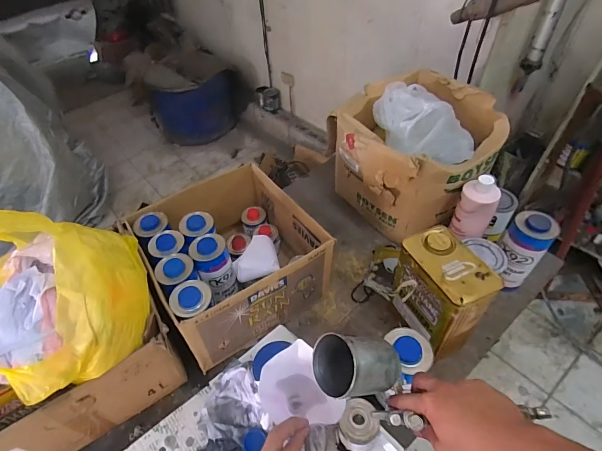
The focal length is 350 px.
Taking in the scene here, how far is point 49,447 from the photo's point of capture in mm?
621

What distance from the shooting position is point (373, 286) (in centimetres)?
92.8

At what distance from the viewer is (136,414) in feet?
2.365

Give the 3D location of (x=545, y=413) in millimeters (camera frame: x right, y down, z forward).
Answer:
(262, 203, 405)

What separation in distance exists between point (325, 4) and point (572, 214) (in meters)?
1.526

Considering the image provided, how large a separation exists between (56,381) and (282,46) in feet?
7.287

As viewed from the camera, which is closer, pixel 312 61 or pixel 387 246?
pixel 387 246

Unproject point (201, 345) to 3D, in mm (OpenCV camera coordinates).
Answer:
(-210, 250, 723)

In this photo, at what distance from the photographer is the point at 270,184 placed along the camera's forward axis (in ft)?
3.036

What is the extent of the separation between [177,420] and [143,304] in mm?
269

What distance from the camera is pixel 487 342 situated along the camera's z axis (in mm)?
837

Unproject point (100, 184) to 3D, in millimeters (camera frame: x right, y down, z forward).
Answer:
(-1194, -245, 2007)

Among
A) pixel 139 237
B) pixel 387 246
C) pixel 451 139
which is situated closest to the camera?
pixel 139 237

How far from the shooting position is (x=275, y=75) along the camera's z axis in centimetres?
237.0

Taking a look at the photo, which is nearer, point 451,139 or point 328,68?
point 451,139

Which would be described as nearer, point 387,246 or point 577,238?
point 387,246

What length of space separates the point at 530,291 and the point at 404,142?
0.481 metres

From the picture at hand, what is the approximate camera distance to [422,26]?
143.8cm

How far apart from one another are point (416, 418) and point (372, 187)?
632 mm

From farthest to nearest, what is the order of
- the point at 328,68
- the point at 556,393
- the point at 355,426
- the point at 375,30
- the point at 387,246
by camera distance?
the point at 328,68 → the point at 375,30 → the point at 556,393 → the point at 387,246 → the point at 355,426

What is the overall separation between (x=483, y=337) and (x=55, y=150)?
191.9cm

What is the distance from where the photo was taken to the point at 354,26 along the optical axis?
5.882ft

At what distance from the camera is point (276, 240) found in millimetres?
970
